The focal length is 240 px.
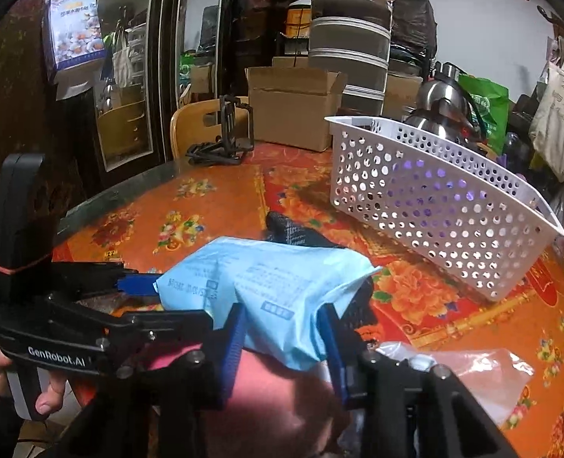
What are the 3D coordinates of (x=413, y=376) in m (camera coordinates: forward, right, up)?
(0.063, 0.046, -0.050)

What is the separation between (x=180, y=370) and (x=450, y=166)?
0.787ft

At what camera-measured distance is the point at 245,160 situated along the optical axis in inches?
18.83

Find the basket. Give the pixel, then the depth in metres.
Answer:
(434, 197), 0.203 metres

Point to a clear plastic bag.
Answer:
(478, 370)

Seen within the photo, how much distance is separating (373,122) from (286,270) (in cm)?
33.0

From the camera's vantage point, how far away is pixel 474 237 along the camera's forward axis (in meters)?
0.184

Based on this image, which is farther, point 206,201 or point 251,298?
point 206,201

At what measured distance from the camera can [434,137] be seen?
1.086 feet

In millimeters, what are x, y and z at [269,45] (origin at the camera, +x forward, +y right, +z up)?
(1014, -65, 982)

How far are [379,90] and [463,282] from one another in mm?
576

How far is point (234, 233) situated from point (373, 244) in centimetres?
16.6

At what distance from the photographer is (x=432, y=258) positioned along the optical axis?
0.235m

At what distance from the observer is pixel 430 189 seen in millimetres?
203

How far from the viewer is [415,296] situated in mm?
209

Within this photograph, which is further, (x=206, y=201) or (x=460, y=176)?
(x=206, y=201)

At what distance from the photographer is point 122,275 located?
0.161 m

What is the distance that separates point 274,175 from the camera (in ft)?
1.382

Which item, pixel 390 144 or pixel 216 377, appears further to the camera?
pixel 390 144
